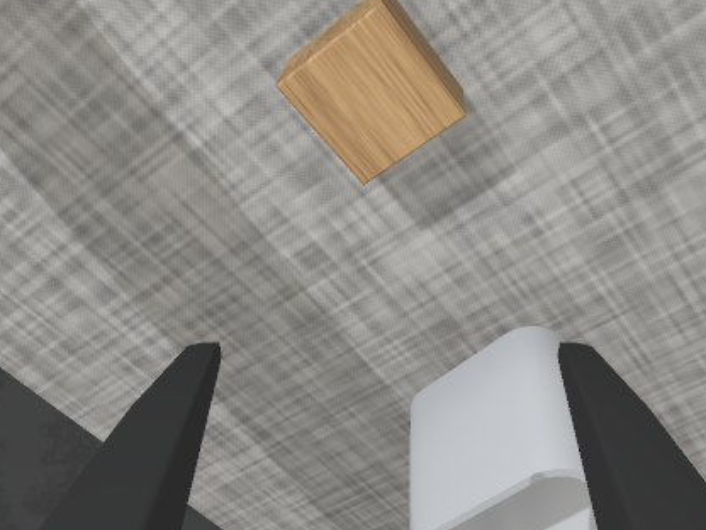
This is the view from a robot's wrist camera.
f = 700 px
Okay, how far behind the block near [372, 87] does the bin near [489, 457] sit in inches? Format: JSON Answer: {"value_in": 2.0}
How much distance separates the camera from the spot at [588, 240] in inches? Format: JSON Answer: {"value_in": 12.4}
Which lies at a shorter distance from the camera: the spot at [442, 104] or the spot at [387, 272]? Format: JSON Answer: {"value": "spot at [442, 104]"}
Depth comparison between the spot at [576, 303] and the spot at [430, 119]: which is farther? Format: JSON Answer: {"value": "spot at [576, 303]"}
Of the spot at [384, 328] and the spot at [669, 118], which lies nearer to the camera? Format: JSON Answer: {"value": "spot at [669, 118]"}
